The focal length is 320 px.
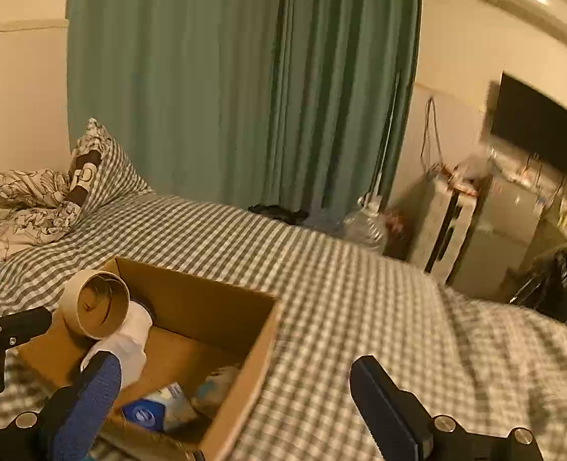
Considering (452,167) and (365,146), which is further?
(365,146)

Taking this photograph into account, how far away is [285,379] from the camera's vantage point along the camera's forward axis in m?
0.346

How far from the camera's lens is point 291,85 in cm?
204.8

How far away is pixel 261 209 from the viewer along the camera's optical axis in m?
2.318

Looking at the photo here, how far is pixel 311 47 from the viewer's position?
1.905 metres

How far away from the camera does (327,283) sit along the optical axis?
508mm

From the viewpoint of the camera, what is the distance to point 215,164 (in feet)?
5.276

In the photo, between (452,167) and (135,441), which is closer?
(135,441)

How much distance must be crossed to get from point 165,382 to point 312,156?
6.757 ft

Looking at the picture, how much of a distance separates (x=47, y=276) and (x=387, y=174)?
203.5 cm

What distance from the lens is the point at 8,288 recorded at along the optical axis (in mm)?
346

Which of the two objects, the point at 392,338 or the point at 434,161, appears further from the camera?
the point at 434,161

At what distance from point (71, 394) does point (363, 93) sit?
7.253ft

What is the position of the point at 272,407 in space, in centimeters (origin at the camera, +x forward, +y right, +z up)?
(31.0, -0.7, -19.5)

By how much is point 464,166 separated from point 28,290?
211.9cm

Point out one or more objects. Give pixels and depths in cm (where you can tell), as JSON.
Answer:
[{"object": "beige tape roll", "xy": [96, 305], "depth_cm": 31.5}, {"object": "white sock", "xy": [129, 339], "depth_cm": 30.5}, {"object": "checked bedspread", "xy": [390, 334], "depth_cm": 42.8}, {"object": "blue tissue pack", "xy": [155, 409], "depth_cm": 26.5}, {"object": "open cardboard box", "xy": [252, 334]}]

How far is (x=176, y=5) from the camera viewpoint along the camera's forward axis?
98.0 cm

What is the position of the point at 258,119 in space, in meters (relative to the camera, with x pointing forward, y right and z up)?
(2.004, -0.147, 0.740)
